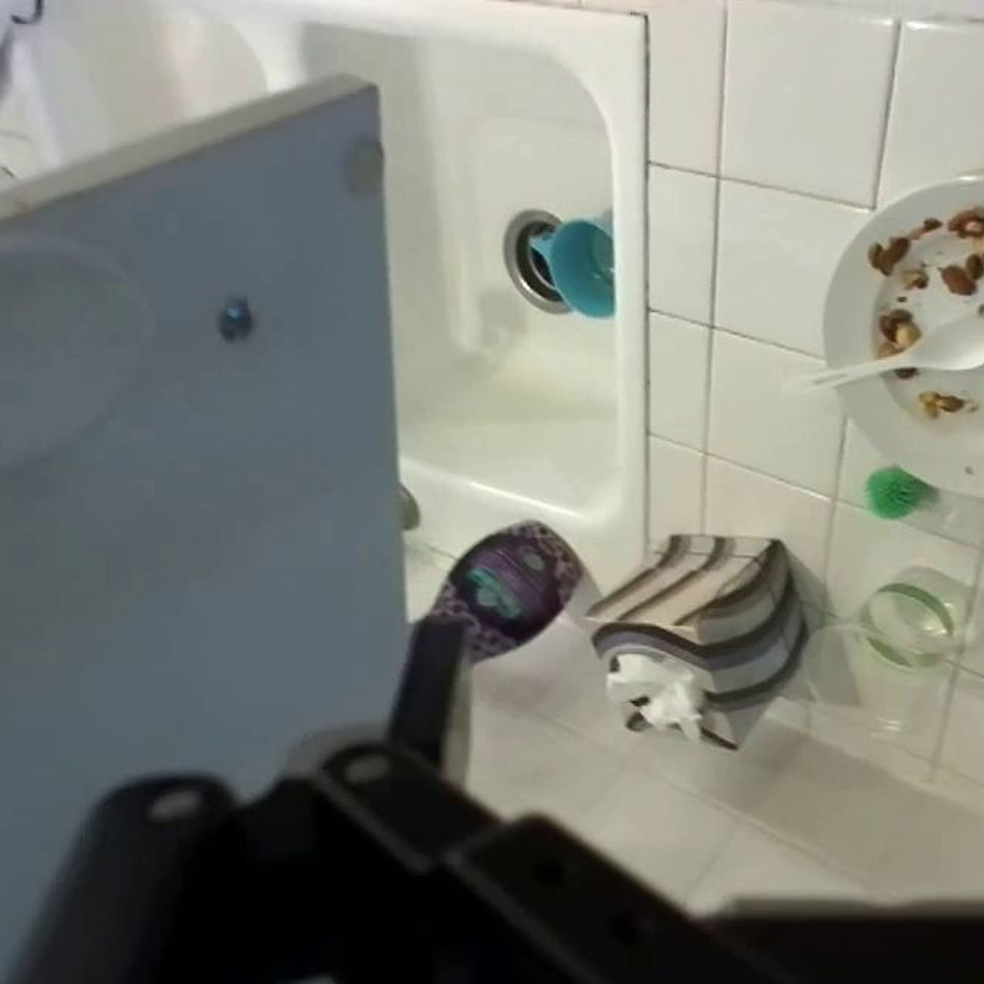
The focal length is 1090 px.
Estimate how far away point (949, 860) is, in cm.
85.9
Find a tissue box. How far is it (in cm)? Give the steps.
Position in the image: (705, 611)
Edge pixels: (647, 565), (789, 678)
Size in pixels = √((789 − 647)² + (678 − 565)²) = 181 px
Real size ≈ 14.7 cm
Depth = focal length × real size ÷ size in pixels = 1090 × 14.7 ÷ 181 = 88.5 cm
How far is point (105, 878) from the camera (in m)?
0.097
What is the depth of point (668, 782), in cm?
93.7
